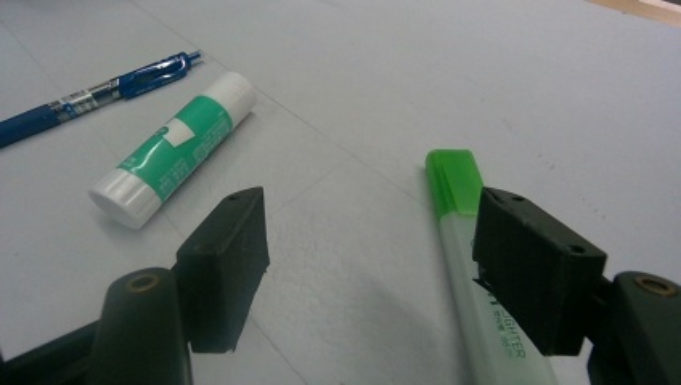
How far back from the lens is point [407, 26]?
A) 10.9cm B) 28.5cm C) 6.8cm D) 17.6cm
B) 28.5cm
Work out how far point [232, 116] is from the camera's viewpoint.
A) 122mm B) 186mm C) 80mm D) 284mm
B) 186mm
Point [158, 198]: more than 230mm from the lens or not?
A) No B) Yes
A) No
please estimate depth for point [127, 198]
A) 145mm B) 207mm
A) 145mm
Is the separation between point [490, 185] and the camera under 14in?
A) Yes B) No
A) Yes
